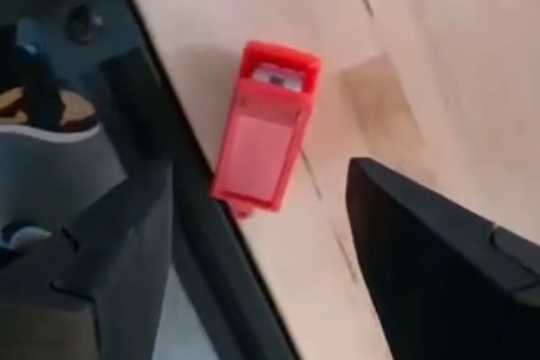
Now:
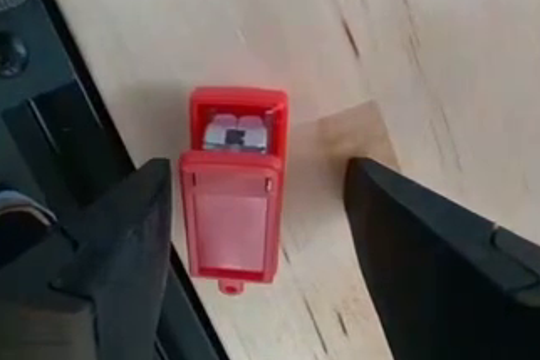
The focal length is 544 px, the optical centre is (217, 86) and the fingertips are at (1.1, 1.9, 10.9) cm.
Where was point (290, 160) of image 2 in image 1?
[318, 105]
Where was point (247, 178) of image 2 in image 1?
[282, 107]
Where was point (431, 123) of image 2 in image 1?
[436, 75]
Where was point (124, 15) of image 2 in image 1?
out of view
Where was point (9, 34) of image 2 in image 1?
[88, 8]
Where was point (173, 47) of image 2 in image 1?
[223, 16]
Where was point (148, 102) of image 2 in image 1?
[203, 62]
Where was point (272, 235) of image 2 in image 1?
[289, 165]
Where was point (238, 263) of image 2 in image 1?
[256, 191]
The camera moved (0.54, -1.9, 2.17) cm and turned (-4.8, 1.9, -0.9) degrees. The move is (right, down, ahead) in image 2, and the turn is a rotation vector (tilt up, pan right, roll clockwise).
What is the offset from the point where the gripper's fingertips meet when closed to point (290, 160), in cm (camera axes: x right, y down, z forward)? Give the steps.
Match in image 1: (318, 105)
Lens distortion: small
With the camera's turn undone = (318, 105) rotated by (4.8, -1.9, 0.9) degrees = (300, 61)
Disparity in y = 61 - 160 = -99 px
Pixels from centre = 61 - 86 = -25 px
Depth = (focal length · move down - pixels from centre · move ahead) / disparity = (544 · (-1.9) - (-25) · 2.17) / (-99) = (-1033.6 - (-54.25)) / (-99) = -979.35 / (-99) = 9.9 cm
Right of the camera = (x - centre x) · depth / focal length = (290 - 217) · 9.9 / 544 = 1.3 cm
Down from the camera = (y - centre y) · depth / focal length = (160 - 86) · 9.9 / 544 = 1.3 cm
Offset = (right, down, depth) - fingertips = (1.3, 1.3, 9.9) - (1.1, 1.9, 10.9) = (0.2, -0.6, -1.0) cm
Would the fingertips close on that exact spot? yes
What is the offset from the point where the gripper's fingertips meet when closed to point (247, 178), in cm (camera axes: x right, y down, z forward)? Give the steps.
Match in image 1: (282, 107)
Lens distortion: small
With the camera's turn undone = (282, 107) rotated by (4.8, -1.9, 0.9) degrees = (264, 62)
Disparity in y = 62 - 178 = -116 px
Pixels from centre = 62 - 86 = -24 px
Depth = (focal length · move down - pixels from centre · move ahead) / disparity = (544 · (-1.9) - (-24) · 2.17) / (-116) = (-1033.6 - (-52.08)) / (-116) = -981.52 / (-116) = 8.5 cm
Right of the camera = (x - centre x) · depth / focal length = (247 - 217) · 8.5 / 544 = 0.5 cm
Down from the camera = (y - centre y) · depth / focal length = (178 - 86) · 8.5 / 544 = 1.4 cm
Offset = (right, down, depth) - fingertips = (0.5, 1.4, 8.5) - (1.1, 1.9, 10.9) = (-0.6, -0.5, -2.4) cm
Would the fingertips close on that exact spot? maybe
